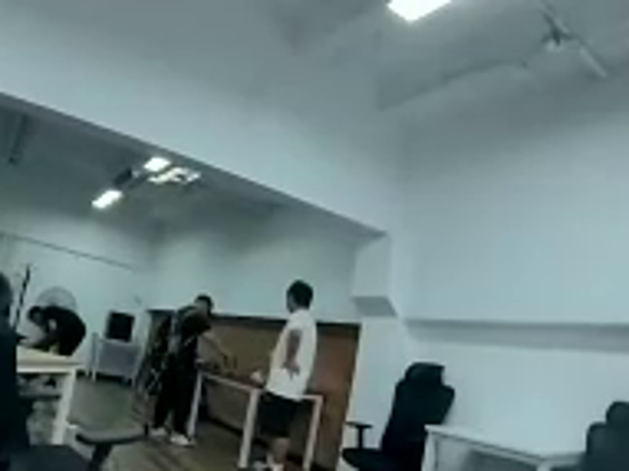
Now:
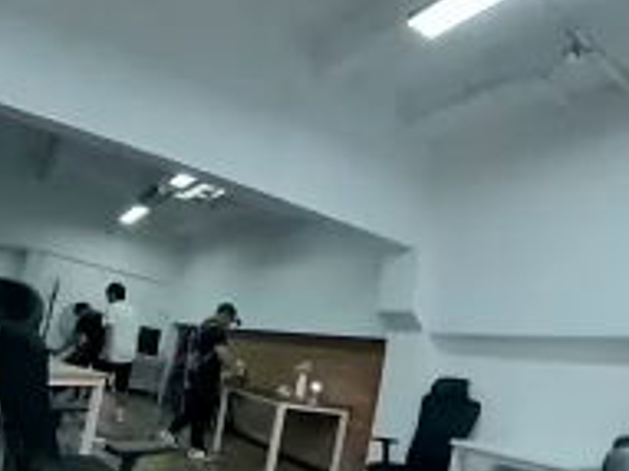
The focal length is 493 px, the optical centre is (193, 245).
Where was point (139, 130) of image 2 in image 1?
[114, 111]
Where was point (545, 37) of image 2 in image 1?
[524, 24]
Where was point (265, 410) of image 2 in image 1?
[238, 395]
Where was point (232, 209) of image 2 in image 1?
[206, 193]
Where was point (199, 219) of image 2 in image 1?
[172, 203]
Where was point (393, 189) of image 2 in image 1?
[369, 174]
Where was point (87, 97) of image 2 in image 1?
[59, 76]
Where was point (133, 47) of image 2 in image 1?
[107, 26]
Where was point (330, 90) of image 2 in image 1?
[307, 74]
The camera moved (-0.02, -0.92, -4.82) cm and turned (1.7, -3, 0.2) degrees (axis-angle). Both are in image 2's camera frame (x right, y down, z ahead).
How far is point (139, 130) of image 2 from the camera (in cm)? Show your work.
Same point in image 1: (114, 111)
Lens distortion: small
With the camera's turn undone = (114, 111) rotated by (-1.7, 3, -0.2) degrees = (140, 128)
Parallax in y = 128 - 130 = -2 px, too small to triangulate
Depth by eye ≈ 292.0 cm
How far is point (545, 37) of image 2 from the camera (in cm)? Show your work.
Same point in image 1: (524, 24)
Lens distortion: too large to triangulate
Depth by eye ≈ 252.2 cm
